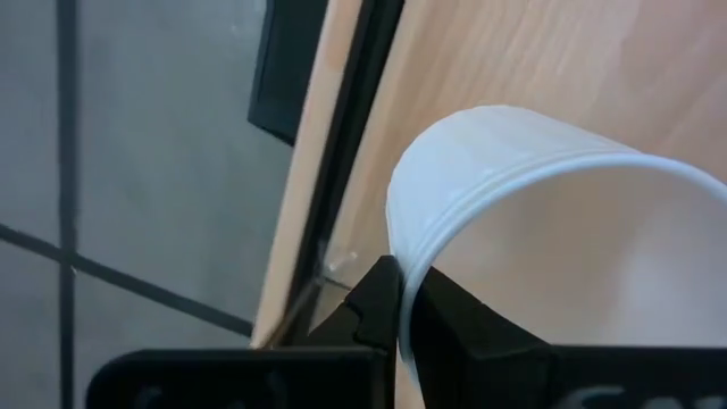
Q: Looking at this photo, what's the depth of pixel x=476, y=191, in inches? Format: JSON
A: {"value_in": 3.4}
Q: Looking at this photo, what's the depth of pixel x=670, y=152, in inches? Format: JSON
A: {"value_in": 6.3}
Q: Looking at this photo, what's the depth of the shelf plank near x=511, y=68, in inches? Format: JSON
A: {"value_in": 6.4}
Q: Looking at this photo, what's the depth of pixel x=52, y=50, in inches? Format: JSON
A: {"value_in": 46.8}
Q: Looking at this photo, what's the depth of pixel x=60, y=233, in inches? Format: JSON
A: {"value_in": 55.7}
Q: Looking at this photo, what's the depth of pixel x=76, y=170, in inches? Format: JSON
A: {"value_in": 51.5}
